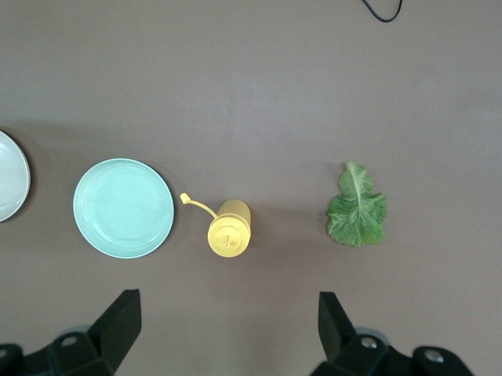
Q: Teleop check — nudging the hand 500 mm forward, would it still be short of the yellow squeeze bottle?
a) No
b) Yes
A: a
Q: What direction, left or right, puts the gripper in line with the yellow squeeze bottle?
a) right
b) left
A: b
